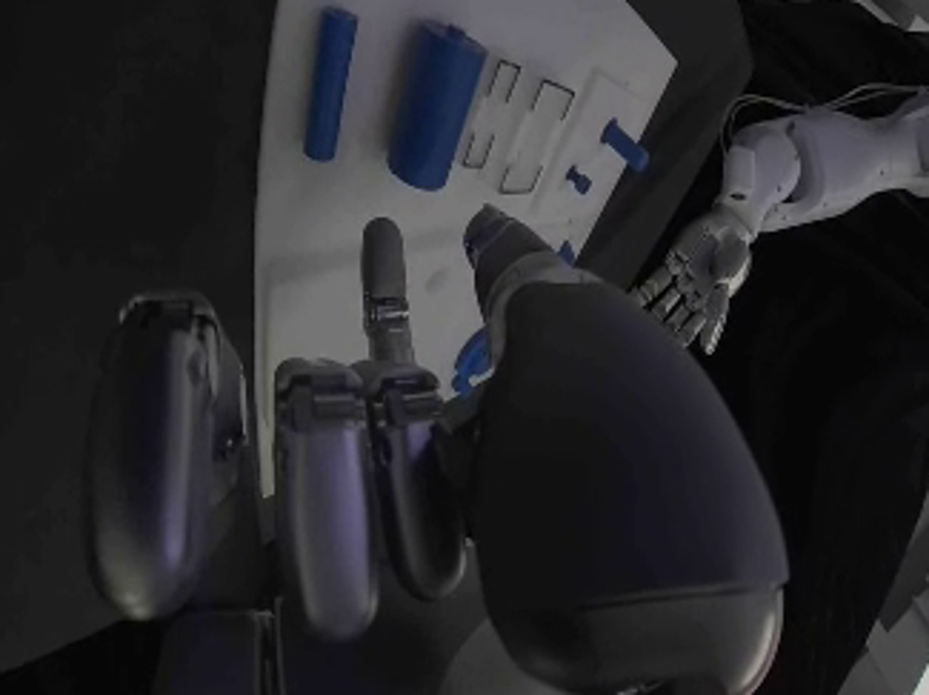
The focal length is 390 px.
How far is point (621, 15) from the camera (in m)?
0.240
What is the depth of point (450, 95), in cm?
15.9
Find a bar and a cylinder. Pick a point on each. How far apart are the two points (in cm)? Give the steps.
Bar: pixel (327, 78), depth ≈ 13.5 cm
Cylinder: pixel (435, 104), depth ≈ 16.1 cm
Offset in the image plane ≈ 4.1 cm
Depth offset = 16.1 - 13.5 = 2.6 cm
Distance = √(offset in the image plane² + depth offset²) = √(4.1² + 2.6²) = 4.9 cm
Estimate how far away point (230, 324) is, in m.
0.191
